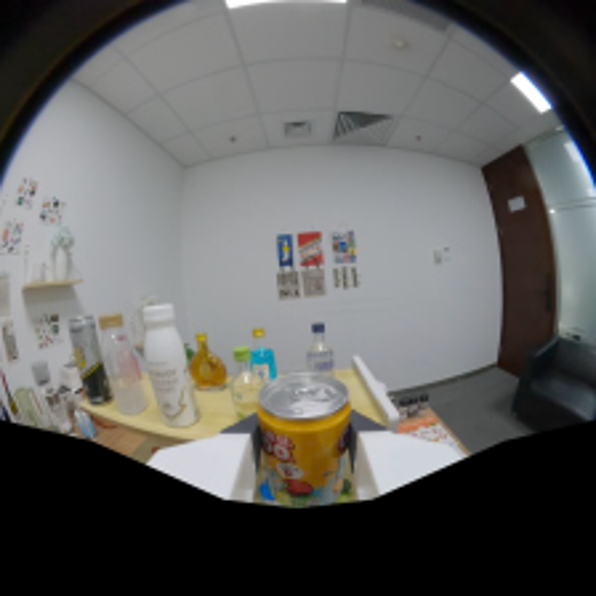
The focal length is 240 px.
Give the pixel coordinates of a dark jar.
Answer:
(94, 363)

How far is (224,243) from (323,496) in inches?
84.06

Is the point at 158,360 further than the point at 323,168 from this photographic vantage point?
No

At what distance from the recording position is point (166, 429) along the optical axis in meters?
0.214

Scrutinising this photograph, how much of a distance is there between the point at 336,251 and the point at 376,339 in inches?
34.88

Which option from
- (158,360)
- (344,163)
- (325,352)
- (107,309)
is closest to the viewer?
(158,360)

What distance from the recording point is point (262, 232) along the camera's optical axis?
2.008 metres

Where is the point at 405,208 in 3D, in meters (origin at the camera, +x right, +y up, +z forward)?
(1.046, 0.885, 1.969)

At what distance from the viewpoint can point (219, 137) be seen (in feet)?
5.226

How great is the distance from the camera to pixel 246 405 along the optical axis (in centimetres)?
21.6

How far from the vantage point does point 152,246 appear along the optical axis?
155.3cm

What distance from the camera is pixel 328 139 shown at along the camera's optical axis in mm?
1834

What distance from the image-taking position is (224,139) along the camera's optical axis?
65.11 inches

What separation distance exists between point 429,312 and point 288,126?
217.2 centimetres

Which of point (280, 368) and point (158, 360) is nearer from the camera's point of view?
point (158, 360)

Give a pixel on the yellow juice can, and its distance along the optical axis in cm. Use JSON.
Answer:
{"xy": [304, 440], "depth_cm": 8.8}

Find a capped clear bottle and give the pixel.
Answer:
(317, 349)

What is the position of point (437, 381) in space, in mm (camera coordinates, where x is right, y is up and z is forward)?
(1510, -891, 2075)

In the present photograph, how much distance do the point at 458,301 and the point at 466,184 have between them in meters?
1.417

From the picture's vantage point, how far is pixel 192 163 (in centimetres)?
194.2

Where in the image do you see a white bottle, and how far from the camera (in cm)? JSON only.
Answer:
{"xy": [166, 373], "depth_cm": 21.5}

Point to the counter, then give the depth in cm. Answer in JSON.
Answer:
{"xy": [147, 424], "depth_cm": 21.8}
